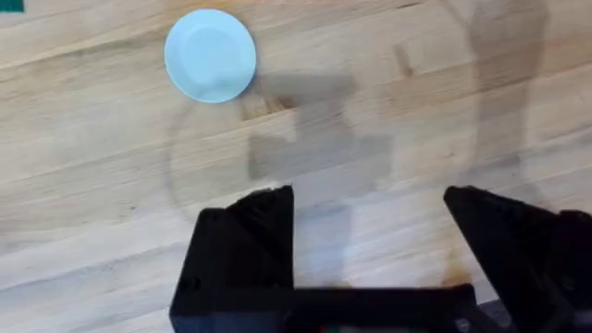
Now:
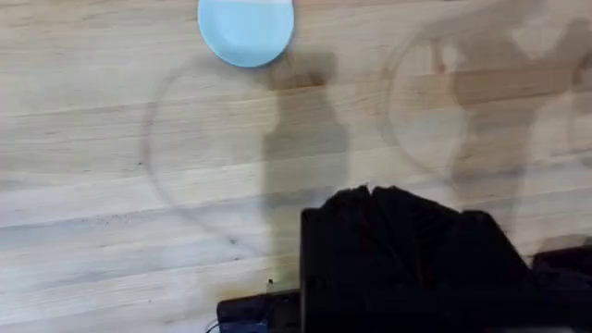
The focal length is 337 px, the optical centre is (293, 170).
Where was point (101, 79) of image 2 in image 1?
[86, 135]
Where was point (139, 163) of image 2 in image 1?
[132, 207]
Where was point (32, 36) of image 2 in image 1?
[21, 107]
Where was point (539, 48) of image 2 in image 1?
[507, 36]
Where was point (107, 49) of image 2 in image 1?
[88, 107]
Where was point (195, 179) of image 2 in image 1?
[186, 216]
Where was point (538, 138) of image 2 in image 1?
[525, 124]
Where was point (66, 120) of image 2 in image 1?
[60, 178]
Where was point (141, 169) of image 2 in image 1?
[136, 213]
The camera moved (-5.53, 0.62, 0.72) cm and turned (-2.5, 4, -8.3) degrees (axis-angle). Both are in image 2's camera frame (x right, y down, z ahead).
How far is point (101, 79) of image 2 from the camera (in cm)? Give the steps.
In image 1: (86, 135)
Lens distortion: small
Without the rotation = (86, 135) rotated by (2.5, -4, 8.3) degrees = (59, 85)
Disparity in x = 59 - 101 = -42 px
Pixels from centre = 59 - 293 = -234 px
Depth = (focal length × move right - pixels from centre × move ahead) / disparity = (337 × (-5.53) - (-234) × 0.72) / (-42) = (-1863.61 - (-168.48)) / (-42) = -1695.13 / (-42) = 40.4 cm
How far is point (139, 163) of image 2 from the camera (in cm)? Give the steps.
In image 1: (132, 207)
Lens distortion: small
Without the rotation = (132, 207) rotated by (2.5, -4, 8.3) degrees = (100, 167)
Disparity in x = 100 - 139 = -39 px
Pixels from centre = 100 - 293 = -193 px
Depth = (focal length × move right - pixels from centre × move ahead) / disparity = (337 × (-5.53) - (-193) × 0.72) / (-39) = (-1863.61 - (-138.96)) / (-39) = -1724.65 / (-39) = 44.2 cm
